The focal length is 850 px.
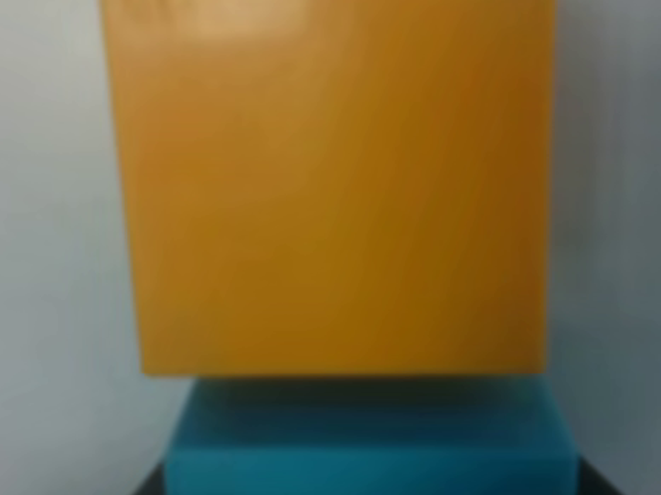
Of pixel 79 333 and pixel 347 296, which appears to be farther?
pixel 79 333

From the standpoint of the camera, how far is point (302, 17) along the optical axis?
0.261 ft

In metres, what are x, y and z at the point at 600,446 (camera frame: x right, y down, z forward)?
(0.040, 0.030, 0.128)

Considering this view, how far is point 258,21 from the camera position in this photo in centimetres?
8.0

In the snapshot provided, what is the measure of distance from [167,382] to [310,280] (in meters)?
0.050

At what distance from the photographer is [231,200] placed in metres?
0.084

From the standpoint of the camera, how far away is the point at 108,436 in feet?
0.426

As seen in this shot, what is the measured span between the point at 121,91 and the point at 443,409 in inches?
1.93

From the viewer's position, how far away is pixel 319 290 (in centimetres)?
8.6

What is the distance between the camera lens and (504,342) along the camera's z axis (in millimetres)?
86

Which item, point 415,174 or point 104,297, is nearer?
point 415,174

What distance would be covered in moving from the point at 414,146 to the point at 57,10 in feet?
0.200

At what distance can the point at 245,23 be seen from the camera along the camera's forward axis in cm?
8.0

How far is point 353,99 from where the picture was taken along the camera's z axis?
81 millimetres

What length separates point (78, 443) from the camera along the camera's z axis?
0.130m

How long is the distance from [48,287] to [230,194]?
0.172 ft

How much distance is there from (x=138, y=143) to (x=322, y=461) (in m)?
0.038

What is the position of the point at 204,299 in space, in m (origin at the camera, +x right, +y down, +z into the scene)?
(-0.013, 0.005, 0.087)

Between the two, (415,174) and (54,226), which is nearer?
(415,174)

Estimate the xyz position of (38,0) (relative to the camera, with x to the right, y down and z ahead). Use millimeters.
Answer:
(-39, -33, 116)

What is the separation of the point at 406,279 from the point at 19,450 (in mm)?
77
